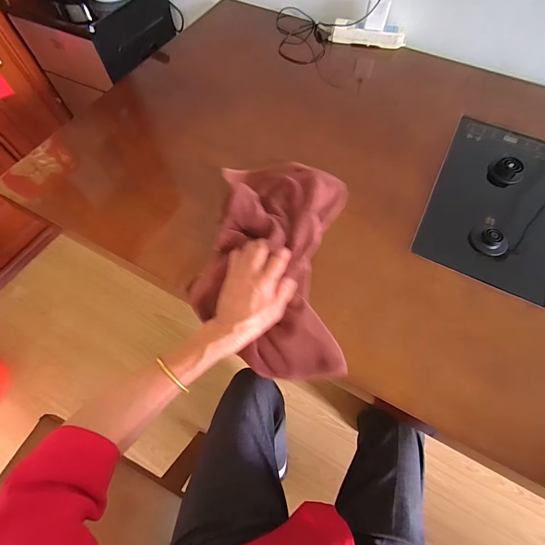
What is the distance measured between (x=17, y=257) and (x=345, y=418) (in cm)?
145.1

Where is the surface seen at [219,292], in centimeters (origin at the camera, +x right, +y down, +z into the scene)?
(-7.4, 2.8, 41.2)

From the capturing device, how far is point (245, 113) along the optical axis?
608mm

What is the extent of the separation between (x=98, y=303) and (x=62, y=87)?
80.6 cm

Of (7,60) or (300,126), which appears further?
(7,60)

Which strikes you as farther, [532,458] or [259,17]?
[259,17]

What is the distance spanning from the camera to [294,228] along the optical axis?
0.442 m

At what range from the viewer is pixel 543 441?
0.374m

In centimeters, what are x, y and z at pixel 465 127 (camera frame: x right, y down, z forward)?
(39.6, -29.8, 60.2)

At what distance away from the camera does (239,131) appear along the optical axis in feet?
1.943

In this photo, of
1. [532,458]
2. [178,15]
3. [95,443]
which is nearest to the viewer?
[95,443]

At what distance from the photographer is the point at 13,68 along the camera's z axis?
96.4 cm

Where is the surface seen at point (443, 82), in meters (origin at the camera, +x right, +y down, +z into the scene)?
(0.438, -0.488, 0.754)

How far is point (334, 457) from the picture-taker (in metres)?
0.919

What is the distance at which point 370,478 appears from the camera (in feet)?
1.730

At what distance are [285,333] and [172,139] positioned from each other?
0.440 metres

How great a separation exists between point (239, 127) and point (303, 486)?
1.009 meters

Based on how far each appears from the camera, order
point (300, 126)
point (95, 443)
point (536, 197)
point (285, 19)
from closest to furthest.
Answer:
point (95, 443)
point (300, 126)
point (285, 19)
point (536, 197)

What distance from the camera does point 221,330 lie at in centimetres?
36.3

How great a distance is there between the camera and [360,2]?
716 mm

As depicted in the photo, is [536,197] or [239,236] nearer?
[239,236]

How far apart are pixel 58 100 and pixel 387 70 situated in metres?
1.157

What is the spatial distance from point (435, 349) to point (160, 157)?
559mm
